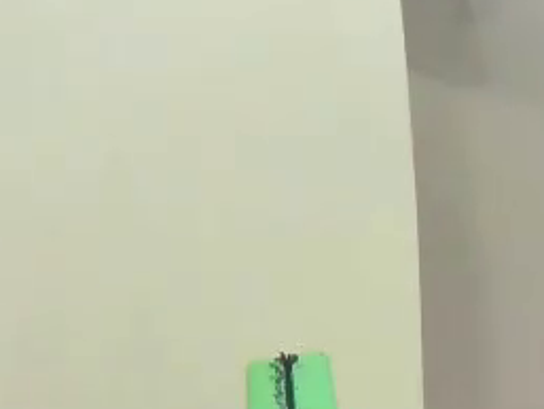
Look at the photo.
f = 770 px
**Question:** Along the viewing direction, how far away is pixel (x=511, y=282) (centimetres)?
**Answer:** 43.6 cm.

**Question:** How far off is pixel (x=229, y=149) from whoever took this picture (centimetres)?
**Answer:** 25.2 cm.

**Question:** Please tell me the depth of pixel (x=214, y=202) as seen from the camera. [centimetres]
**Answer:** 23.7 cm.

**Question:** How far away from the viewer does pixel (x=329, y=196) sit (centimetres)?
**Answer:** 25.6 cm.

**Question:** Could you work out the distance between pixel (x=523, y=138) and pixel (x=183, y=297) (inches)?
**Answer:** 14.8 in.

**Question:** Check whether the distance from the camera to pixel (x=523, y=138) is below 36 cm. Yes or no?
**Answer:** No.

